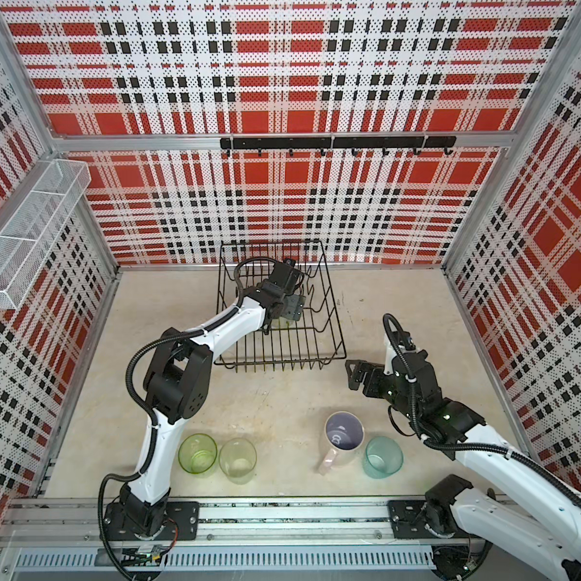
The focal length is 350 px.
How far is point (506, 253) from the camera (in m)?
0.984
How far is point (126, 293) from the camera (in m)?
1.182
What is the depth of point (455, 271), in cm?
124.6
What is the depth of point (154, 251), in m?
1.244
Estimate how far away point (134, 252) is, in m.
1.238
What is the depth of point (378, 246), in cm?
124.2
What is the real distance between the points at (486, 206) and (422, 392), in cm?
72.5
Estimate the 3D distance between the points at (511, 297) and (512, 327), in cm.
8.2
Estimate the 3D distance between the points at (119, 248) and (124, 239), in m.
0.051
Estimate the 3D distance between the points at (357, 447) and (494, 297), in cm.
64.8
